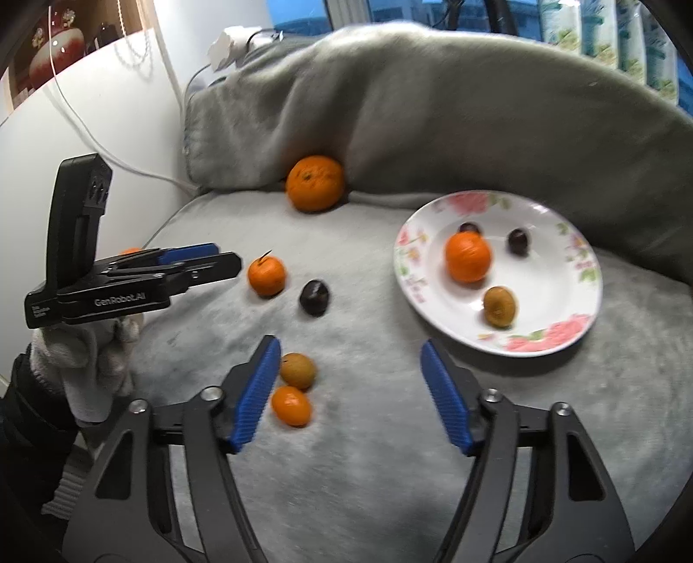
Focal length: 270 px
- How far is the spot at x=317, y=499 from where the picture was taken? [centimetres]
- Looks like 11.5 centimetres.
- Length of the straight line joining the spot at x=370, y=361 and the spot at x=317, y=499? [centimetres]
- Straight line: 10.3 centimetres.
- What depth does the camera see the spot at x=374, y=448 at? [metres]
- Somewhere near 0.135 metres.
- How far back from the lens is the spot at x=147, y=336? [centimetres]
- Estimated at 22.8 centimetres.
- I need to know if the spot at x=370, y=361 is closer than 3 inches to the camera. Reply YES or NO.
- NO
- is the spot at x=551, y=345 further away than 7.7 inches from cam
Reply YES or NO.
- NO
